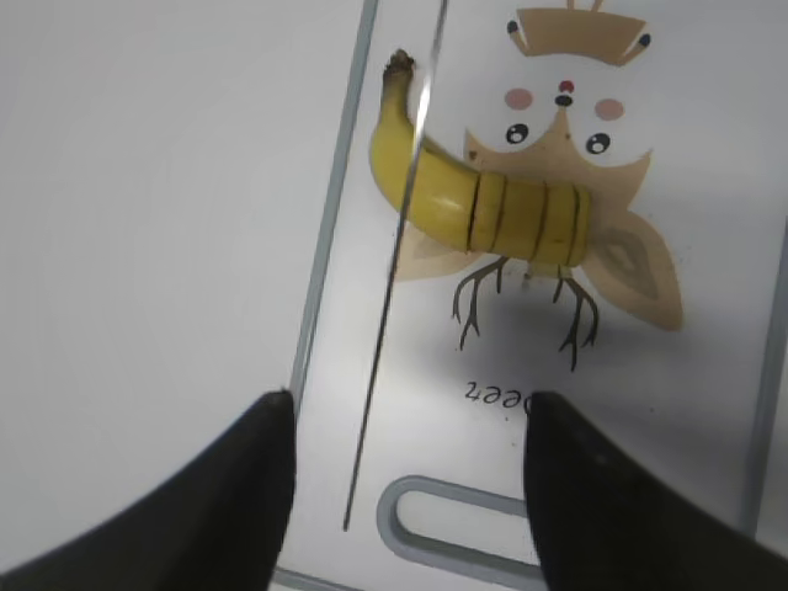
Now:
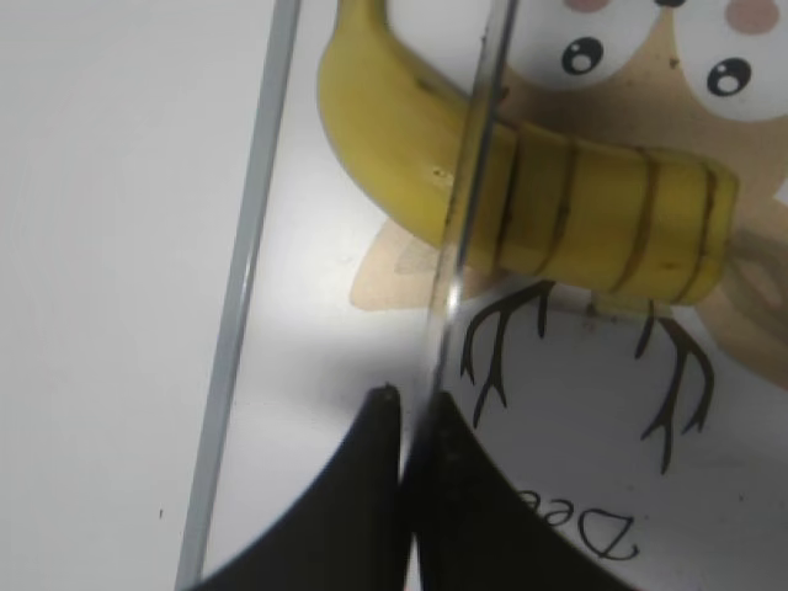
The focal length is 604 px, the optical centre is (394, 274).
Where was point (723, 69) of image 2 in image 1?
[595, 139]
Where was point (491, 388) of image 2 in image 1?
[470, 325]
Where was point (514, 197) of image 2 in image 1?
[475, 206]
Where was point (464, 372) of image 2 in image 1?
[454, 316]
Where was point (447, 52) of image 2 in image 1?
[441, 132]
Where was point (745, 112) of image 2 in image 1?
[608, 162]
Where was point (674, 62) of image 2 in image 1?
[567, 136]
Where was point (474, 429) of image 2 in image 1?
[460, 350]
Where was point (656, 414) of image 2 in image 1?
[567, 335]
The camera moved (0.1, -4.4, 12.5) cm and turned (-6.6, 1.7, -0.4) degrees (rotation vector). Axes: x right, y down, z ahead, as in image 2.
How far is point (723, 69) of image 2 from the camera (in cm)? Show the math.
Match in image 1: (595, 139)
Lens distortion: small
With the camera's turn undone = (595, 139) rotated by (6.6, -1.7, 0.4) degrees = (583, 67)
Disparity in x = 583 - 723 = -140 px
Pixels from centre = 583 - 394 = 189 px
Depth = (focal length * move right - pixels from centre * move ahead) / disparity = (604 * 0.1 - 189 * 12.5) / (-140) = (60.4 - 2362.5) / (-140) = -2302.1 / (-140) = 16.4 cm
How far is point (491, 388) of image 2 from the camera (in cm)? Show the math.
Match in image 1: (470, 325)
Lens distortion: small
With the camera's turn undone = (470, 325) rotated by (6.6, -1.7, 0.4) degrees = (452, 256)
Disparity in y = 256 - 388 = -132 px
Pixels from centre = 256 - 274 = -18 px
Depth = (focal length * move down - pixels from centre * move ahead) / disparity = (604 * (-4.4) - (-18) * 12.5) / (-132) = (-2657.6 - (-225)) / (-132) = -2432.6 / (-132) = 18.4 cm
